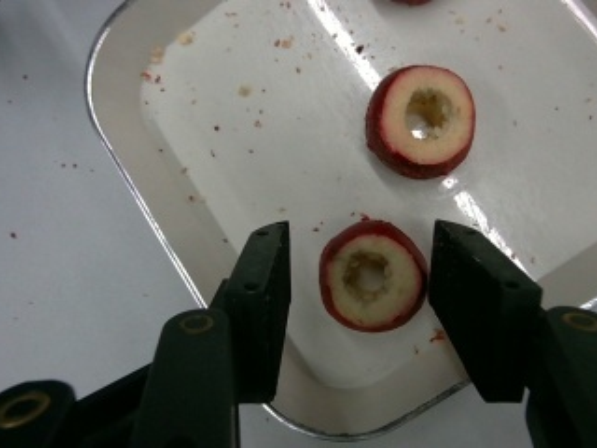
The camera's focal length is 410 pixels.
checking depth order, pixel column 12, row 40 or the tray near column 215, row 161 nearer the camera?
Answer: the tray near column 215, row 161
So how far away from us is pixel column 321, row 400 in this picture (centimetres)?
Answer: approximately 12.1 cm
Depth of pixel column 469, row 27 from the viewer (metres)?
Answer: approximately 0.120 m
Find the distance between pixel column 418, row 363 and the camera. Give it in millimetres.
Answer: approximately 118 mm
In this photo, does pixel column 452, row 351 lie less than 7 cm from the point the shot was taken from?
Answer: no
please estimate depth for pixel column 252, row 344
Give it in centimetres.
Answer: approximately 7.1 cm
